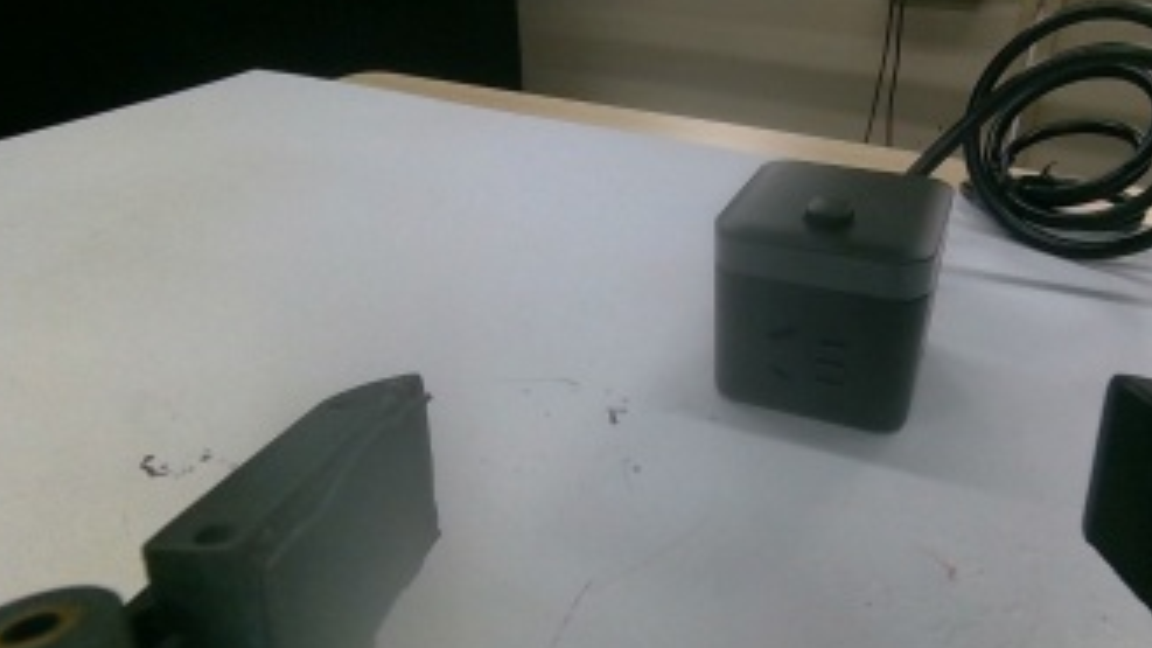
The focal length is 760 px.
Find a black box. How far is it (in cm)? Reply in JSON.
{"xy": [831, 229], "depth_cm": 20.0}
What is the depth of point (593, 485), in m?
0.205
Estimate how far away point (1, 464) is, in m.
0.215
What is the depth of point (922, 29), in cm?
130.4
